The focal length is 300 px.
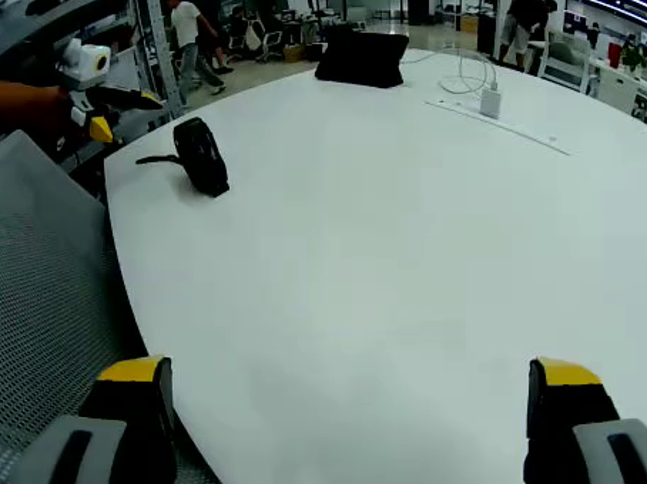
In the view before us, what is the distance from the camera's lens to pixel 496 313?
207 mm

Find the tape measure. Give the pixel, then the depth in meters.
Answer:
[198,154], 0.338 meters

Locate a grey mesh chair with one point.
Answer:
(3, 301)

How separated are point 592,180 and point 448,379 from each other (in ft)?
1.285

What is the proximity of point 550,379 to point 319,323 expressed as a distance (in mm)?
170

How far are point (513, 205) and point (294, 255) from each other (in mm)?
248

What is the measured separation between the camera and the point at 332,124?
48.5 centimetres

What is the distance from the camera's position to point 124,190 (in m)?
0.418

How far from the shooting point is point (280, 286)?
0.254m

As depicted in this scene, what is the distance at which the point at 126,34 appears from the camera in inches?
34.81

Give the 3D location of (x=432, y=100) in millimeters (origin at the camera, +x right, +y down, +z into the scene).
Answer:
(224, -291, 547)

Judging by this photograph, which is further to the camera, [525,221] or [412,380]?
[525,221]

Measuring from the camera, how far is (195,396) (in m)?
0.187

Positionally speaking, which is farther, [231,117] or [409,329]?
[231,117]

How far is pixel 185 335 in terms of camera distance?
0.737 ft

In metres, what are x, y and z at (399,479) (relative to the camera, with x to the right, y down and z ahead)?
(0.043, 0.144, 0.136)

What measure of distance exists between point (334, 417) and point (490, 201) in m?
0.276

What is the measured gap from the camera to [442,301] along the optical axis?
0.225 metres

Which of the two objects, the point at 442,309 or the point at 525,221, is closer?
the point at 442,309
